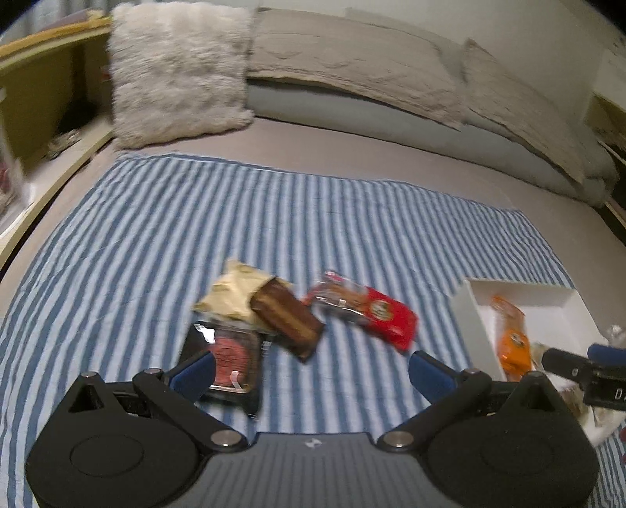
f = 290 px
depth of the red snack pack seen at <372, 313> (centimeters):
32.5
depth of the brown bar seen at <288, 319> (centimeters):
29.0
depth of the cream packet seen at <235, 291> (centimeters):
30.3
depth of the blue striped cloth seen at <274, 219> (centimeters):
43.3
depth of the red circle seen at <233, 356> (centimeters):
25.1
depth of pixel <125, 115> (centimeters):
45.2
